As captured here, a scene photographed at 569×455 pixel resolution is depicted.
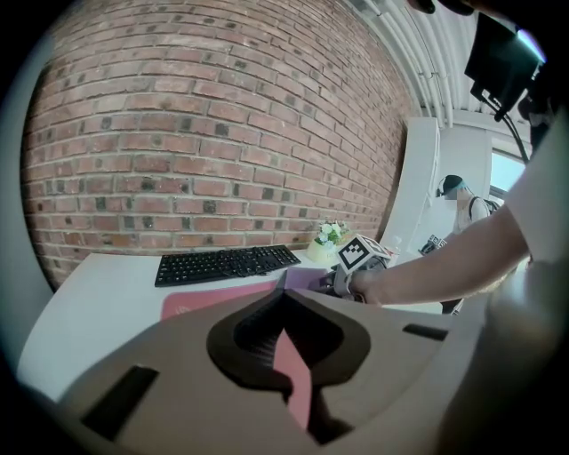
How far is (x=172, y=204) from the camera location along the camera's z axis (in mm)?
330

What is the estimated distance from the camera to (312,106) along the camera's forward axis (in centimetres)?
41.6

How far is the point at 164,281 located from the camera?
0.250 m

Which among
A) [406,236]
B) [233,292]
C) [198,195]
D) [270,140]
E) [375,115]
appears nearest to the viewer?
[233,292]

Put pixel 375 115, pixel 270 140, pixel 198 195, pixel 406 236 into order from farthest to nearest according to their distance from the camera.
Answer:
1. pixel 406 236
2. pixel 375 115
3. pixel 270 140
4. pixel 198 195

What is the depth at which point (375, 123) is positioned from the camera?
62.5cm

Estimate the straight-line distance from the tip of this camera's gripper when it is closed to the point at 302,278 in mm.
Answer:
276

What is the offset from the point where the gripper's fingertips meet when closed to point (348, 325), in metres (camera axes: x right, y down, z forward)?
(0.024, -0.004, -0.056)

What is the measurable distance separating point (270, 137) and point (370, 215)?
92.6 centimetres

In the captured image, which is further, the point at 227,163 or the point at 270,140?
the point at 270,140

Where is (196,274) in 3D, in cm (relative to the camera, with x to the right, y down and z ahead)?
(-22.9, 12.6, 30.5)

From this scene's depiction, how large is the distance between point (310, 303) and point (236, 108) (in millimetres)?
493

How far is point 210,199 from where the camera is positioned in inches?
15.07

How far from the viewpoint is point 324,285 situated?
0.932 ft

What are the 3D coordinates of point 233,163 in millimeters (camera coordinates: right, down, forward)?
(-154, -193, 378)

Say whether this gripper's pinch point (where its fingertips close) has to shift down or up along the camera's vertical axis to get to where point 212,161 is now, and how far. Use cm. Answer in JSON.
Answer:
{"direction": "up", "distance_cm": 24.6}

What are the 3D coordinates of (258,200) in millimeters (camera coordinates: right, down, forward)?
(-88, -92, 465)

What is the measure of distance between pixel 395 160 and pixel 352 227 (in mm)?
774

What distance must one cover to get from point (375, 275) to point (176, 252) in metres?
0.554

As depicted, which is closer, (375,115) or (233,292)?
(233,292)

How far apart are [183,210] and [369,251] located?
1.601 feet

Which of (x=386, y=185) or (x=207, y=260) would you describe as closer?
(x=207, y=260)

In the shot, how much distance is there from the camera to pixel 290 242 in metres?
0.613

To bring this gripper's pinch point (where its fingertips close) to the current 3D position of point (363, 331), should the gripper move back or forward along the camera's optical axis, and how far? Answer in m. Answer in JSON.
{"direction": "back", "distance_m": 0.062}

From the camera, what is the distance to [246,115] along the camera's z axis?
0.337 m

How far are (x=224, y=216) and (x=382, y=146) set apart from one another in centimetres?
109.0

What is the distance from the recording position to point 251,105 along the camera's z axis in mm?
328
